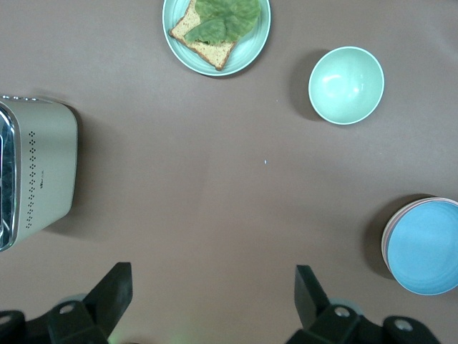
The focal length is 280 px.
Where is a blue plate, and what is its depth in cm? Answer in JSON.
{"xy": [422, 257], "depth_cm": 59.5}
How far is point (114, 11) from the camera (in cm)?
52.5
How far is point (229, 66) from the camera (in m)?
0.53
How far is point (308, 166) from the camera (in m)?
0.58
